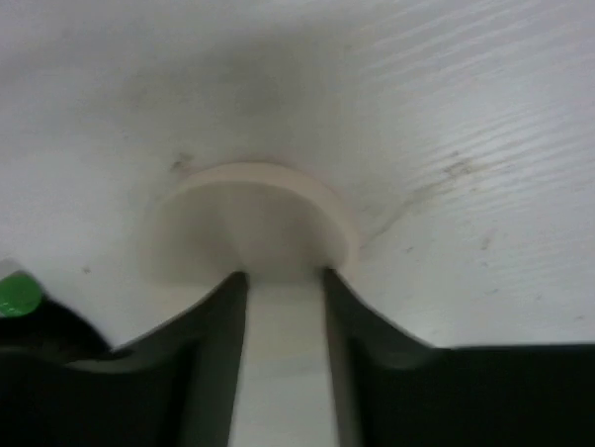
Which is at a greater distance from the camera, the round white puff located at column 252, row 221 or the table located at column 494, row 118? The round white puff.
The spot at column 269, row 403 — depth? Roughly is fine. 0.21 meters.
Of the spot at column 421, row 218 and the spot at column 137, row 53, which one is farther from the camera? The spot at column 421, row 218.
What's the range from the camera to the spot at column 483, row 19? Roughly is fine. 0.11 meters.
